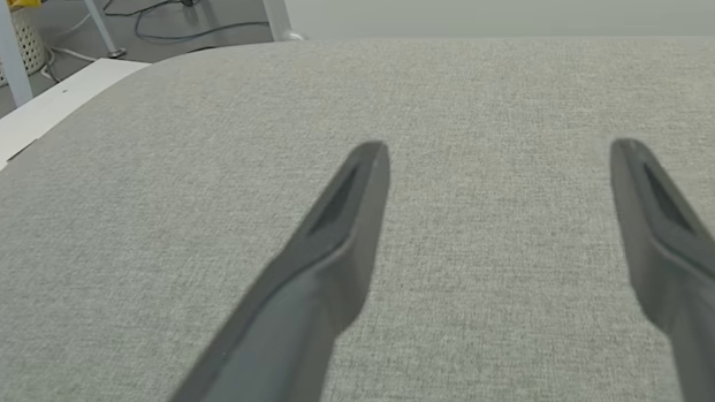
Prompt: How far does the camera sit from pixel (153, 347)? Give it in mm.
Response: 255 mm

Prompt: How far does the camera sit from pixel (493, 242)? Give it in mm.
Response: 251 mm

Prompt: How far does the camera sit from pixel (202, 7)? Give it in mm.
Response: 1585 mm

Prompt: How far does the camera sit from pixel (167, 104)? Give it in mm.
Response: 420 mm

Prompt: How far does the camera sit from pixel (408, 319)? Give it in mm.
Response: 234 mm

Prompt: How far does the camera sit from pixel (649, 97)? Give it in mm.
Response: 309 mm

